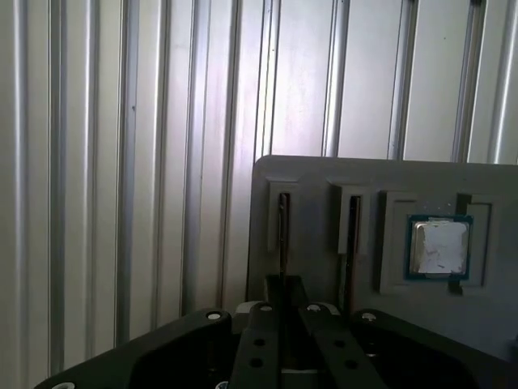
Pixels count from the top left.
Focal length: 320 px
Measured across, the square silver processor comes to 0.03 meters.
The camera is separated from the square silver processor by 0.17 meters.
